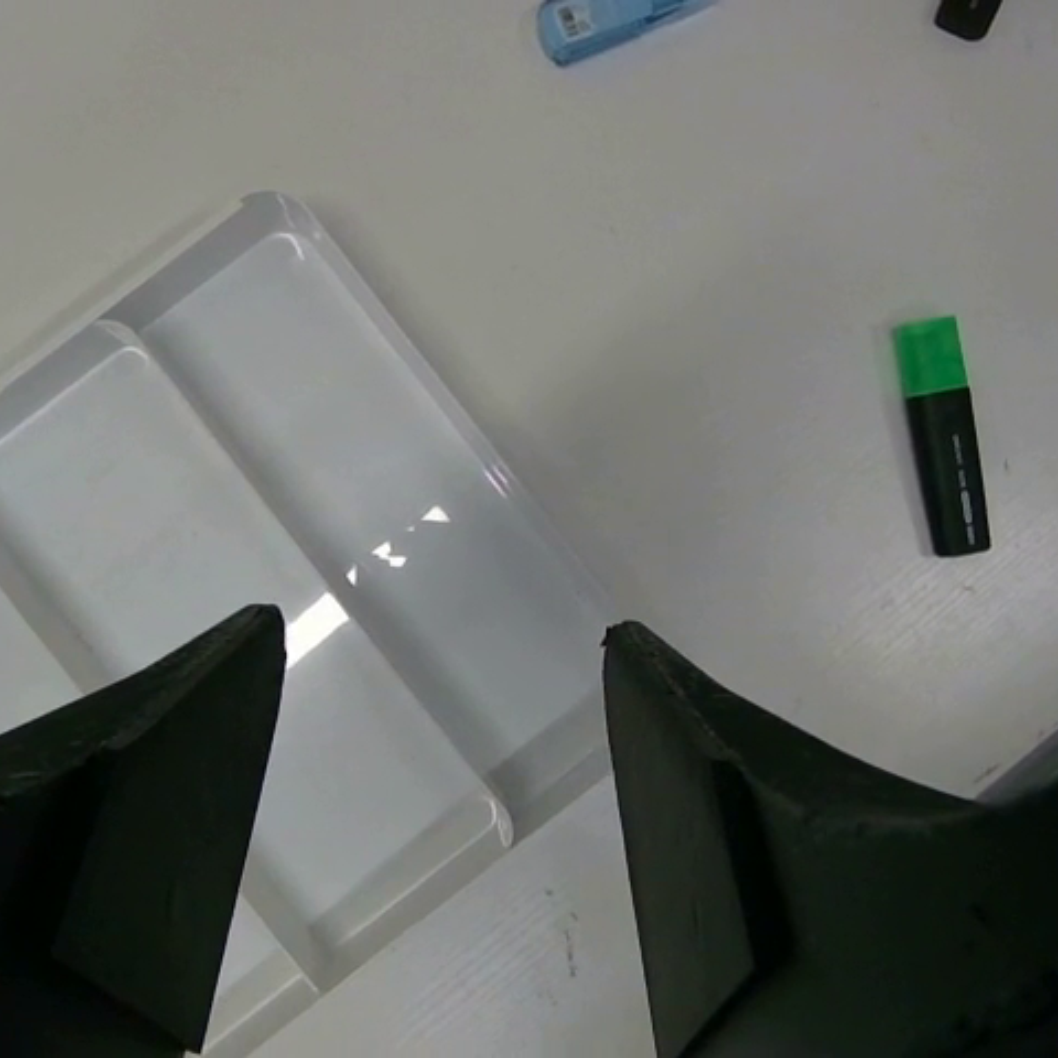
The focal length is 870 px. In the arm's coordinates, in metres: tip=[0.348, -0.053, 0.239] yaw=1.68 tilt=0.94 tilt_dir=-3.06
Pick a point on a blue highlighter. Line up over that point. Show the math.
Blue highlighter: at (578, 31)
Where the gripper would land: (439, 605)
Error right in the image ≈ 0.056 m
Error up in the image ≈ 0.245 m
Image right, in the arm's axes = (cos(yaw), sin(yaw)) = (cos(1.68), sin(1.68)) = (-0.109, 0.994)
Image up, in the arm's axes = (-sin(yaw), cos(yaw)) = (-0.994, -0.109)
Move = error right × image right + error up × image up = 0.056 × (-0.109, 0.994) + 0.245 × (-0.994, -0.109) = (-0.250, 0.029) m
Goal = tip + move = (0.348, -0.053) + (-0.250, 0.029) = (0.098, -0.024) m
Distance to move = √((-0.250)² + 0.029²) = 0.252 m
Lined up before the move (within 0.02 m)? 0.252 ≥ 0.02, so no
